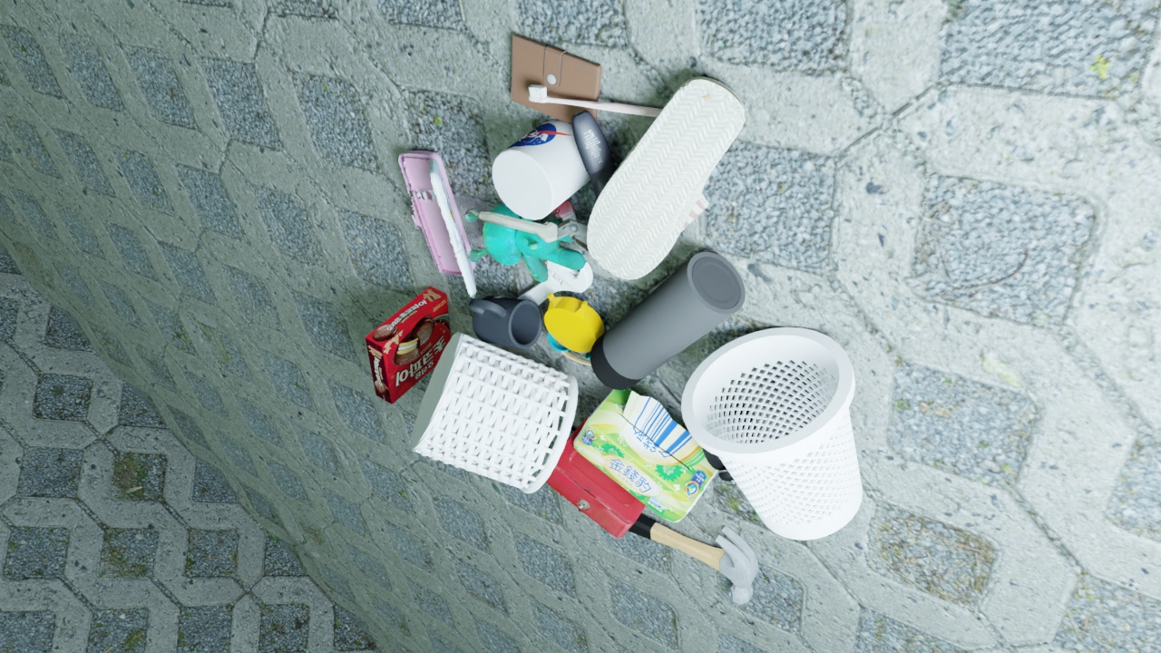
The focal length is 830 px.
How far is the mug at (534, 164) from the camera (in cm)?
102.6
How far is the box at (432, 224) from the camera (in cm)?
120.9
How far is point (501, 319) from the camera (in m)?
1.176
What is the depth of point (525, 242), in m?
1.085
